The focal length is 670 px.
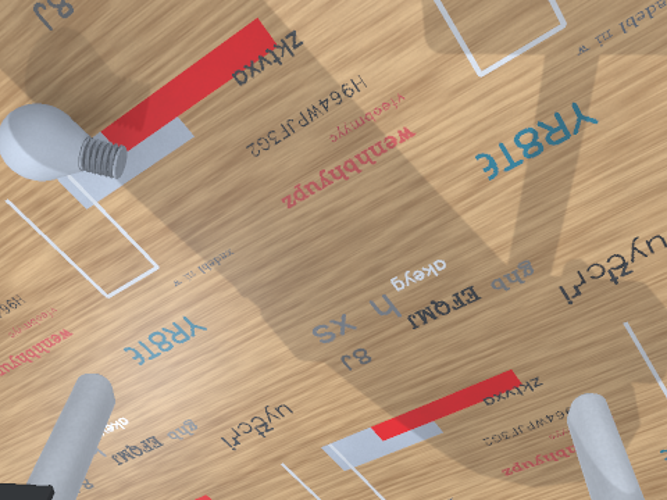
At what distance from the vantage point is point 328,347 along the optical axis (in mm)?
280

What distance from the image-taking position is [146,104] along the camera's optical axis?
228 mm

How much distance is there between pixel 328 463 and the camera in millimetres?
320

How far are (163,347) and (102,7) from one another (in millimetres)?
141

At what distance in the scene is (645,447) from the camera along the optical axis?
0.29 meters

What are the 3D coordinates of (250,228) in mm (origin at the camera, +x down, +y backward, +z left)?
(-8, -251, 31)

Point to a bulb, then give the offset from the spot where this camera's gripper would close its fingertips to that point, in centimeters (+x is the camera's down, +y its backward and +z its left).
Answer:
[54,146], offset (-6.8, -5.9, 9.1)

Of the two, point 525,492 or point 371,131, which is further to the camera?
point 525,492

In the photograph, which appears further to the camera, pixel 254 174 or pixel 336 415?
pixel 336 415

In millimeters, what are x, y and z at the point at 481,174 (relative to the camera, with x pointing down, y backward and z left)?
(-26, -230, -51)

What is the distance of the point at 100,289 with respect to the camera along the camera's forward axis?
27.5 centimetres

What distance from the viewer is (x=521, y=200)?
0.23 metres

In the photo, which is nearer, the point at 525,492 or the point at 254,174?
the point at 254,174

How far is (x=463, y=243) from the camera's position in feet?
0.81

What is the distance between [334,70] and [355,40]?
1.2 cm

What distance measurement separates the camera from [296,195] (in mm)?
242

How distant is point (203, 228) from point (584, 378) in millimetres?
167

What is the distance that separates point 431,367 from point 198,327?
9.9 cm
